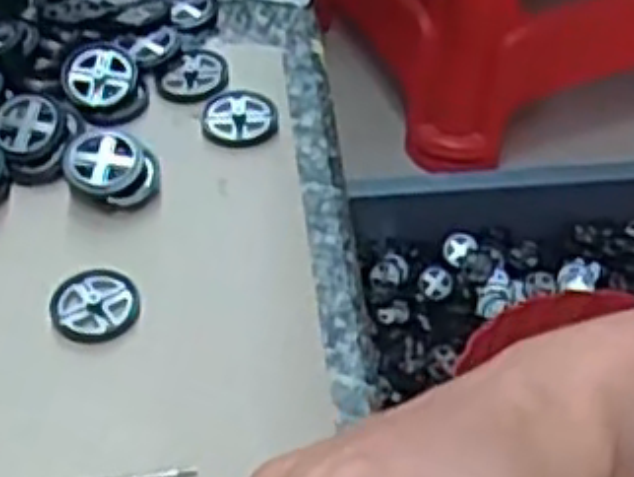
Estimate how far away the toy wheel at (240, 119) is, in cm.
44.2
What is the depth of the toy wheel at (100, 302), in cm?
38.5
